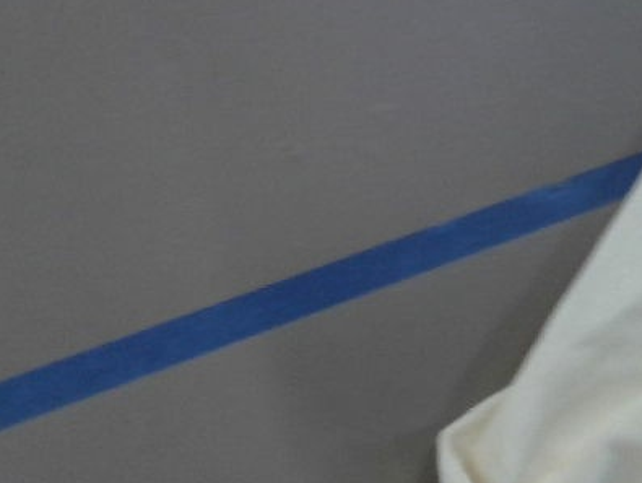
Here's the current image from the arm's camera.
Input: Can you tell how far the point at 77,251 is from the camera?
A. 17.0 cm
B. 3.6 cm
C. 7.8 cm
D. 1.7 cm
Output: A. 17.0 cm
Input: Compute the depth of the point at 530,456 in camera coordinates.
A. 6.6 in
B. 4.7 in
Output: A. 6.6 in
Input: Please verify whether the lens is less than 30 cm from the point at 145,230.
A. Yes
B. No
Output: A. Yes
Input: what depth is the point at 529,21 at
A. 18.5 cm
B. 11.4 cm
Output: A. 18.5 cm
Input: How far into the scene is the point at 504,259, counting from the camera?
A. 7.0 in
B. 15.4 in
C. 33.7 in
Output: A. 7.0 in
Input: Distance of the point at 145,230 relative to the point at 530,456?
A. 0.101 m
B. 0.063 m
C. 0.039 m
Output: A. 0.101 m
